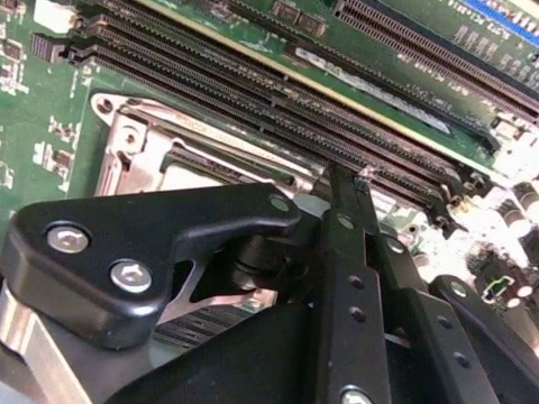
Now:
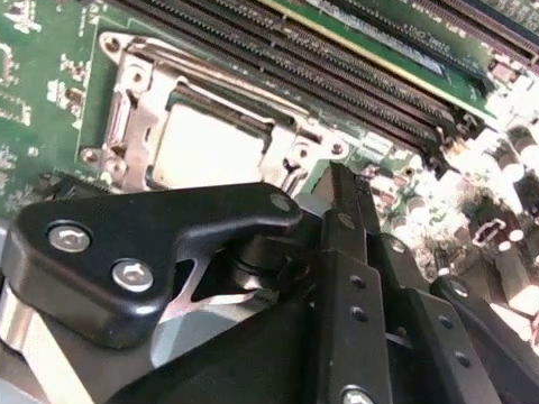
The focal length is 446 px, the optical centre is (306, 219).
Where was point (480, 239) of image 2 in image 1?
[488, 296]
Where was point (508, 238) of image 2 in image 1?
[516, 294]
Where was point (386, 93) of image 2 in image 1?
[389, 151]
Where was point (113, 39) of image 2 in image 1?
[106, 101]
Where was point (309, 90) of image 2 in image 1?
[310, 149]
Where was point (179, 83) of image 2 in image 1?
[174, 144]
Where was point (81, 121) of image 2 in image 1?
[68, 184]
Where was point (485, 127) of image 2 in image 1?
[493, 184]
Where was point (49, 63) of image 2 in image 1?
[37, 125]
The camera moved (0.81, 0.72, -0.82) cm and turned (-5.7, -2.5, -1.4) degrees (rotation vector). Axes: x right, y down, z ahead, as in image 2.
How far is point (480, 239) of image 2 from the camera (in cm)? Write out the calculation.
Match in image 1: (488, 296)
Lens distortion: small
With the camera's turn undone = (488, 296) rotated by (5.7, 2.5, 1.4) degrees = (507, 257)
Disparity in x = 507 - 480 = 27 px
Pixels from centre = 507 - 306 = 201 px
Depth = (focal length * move right - pixels from centre * move ahead) / disparity = (446 * 0.81 - 201 * (-0.82)) / 27 = (361.26 - (-164.82)) / 27 = 526.08 / 27 = 19.5 cm
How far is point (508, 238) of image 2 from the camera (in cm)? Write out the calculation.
Match in image 1: (516, 294)
Lens distortion: small
With the camera's turn undone = (516, 294) rotated by (5.7, 2.5, 1.4) degrees = (536, 255)
Disparity in x = 536 - 508 = 28 px
Pixels from centre = 536 - 306 = 230 px
Depth = (focal length * move right - pixels from centre * move ahead) / disparity = (446 * 0.81 - 230 * (-0.82)) / 28 = (361.26 - (-188.6)) / 28 = 549.86 / 28 = 19.6 cm
